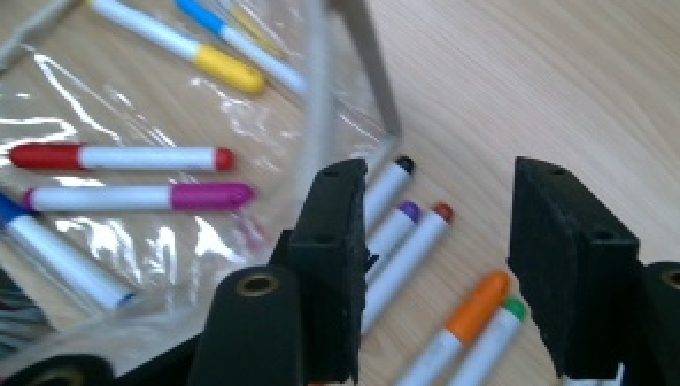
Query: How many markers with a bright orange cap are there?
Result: one
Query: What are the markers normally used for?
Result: They are used for drawing, writing or colouring.
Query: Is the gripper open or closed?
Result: open
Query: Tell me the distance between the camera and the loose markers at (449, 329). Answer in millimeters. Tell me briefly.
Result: Roughly 277 millimetres.
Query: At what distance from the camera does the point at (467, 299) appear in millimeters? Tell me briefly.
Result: 283 millimetres, roughly.
